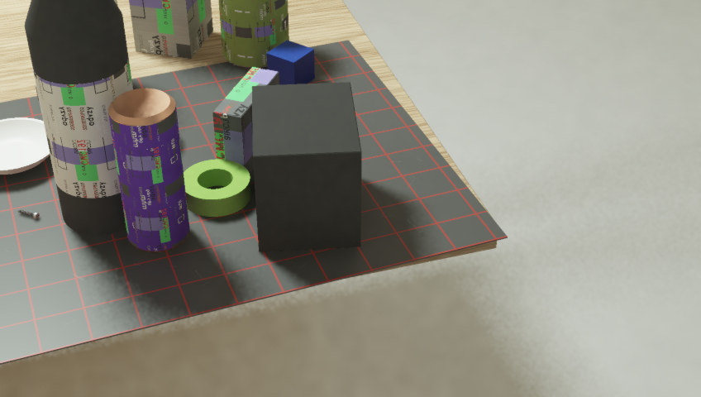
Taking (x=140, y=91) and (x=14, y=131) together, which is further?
(x=14, y=131)

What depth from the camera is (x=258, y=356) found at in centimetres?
171.6

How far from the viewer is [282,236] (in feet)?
2.906

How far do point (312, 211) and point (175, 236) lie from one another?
11.9 cm

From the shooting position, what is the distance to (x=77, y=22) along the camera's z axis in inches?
31.49

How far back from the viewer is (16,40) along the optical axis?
47.25 inches

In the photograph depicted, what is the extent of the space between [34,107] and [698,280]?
1250 millimetres

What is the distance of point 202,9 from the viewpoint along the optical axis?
1175mm

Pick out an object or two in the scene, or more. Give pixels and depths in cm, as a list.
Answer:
- block (292, 63): 108.7 cm
- can (150, 169): 83.8 cm

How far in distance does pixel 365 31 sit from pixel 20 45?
1516 millimetres

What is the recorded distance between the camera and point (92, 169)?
2.860ft

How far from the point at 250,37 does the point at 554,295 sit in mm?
917

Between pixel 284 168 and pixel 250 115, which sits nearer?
pixel 284 168

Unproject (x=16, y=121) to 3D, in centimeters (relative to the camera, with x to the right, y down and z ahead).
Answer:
(-32.5, -7.4, 102.7)

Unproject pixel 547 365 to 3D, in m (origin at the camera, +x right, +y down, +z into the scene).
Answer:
(0.318, 0.269, 1.701)

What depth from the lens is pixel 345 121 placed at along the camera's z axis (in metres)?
0.878

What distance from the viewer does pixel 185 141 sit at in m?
1.031
